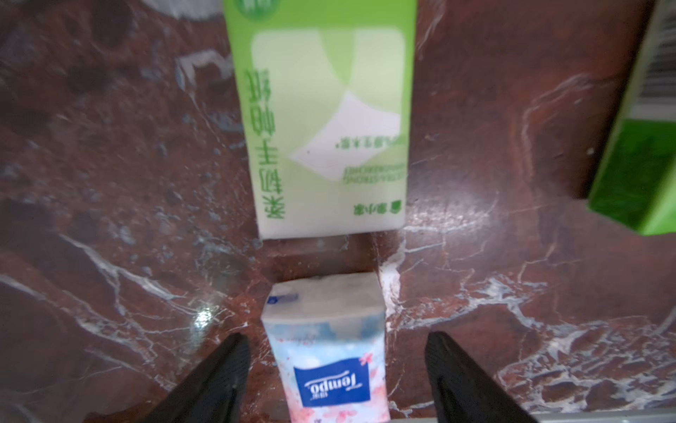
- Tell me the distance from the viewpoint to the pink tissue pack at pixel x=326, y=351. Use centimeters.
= 10.4
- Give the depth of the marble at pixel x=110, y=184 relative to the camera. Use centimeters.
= 10.1
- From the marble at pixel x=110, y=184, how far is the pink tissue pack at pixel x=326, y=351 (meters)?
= 0.115
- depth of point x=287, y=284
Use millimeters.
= 118
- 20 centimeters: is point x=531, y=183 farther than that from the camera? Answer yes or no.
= no
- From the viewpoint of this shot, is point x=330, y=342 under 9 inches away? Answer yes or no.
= yes
